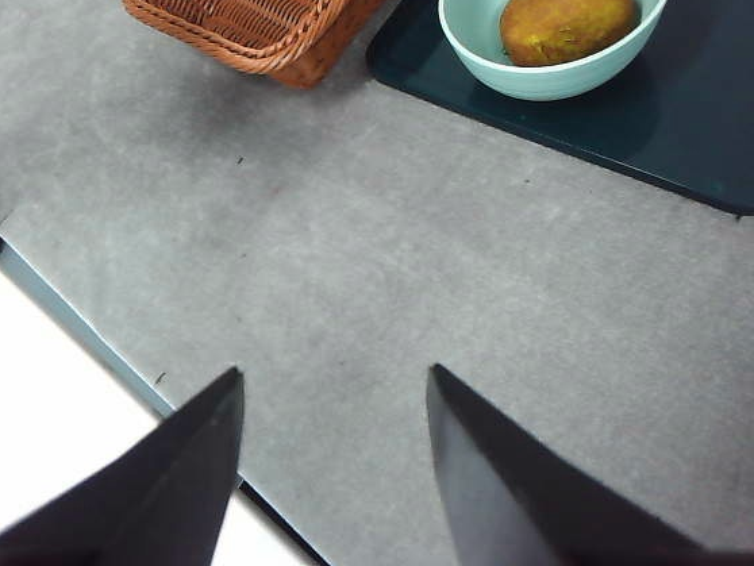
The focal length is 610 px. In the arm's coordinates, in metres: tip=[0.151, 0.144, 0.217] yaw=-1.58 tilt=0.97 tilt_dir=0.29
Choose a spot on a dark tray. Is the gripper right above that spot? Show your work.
Dark tray: at (668, 123)
Spot straight below the gripper: (496, 511)
Error right in the image ≈ 0.116 m
Error up in the image ≈ 0.186 m
Image right, in the arm's axes = (cos(yaw), sin(yaw)) = (cos(-1.58), sin(-1.58)) = (-0.009, -1.000)
Image up, in the arm's axes = (-sin(yaw), cos(yaw)) = (1.000, -0.009)
Move = error right × image right + error up × image up = 0.116 × (-0.009, -1.000) + 0.186 × (1.000, -0.009) = (0.185, -0.118) m
Goal = tip + move = (0.151, 0.144) + (0.185, -0.118) = (0.336, 0.026) m
Distance to move = √(0.185² + (-0.118)²) = 0.219 m
Lined up (within 0.02 m)? 0.219 ≥ 0.02, so no
